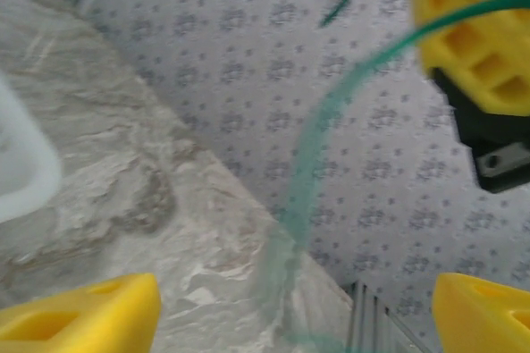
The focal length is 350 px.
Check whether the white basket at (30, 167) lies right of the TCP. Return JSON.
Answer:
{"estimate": false}
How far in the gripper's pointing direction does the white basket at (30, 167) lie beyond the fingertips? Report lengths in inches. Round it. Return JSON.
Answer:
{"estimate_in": 4}
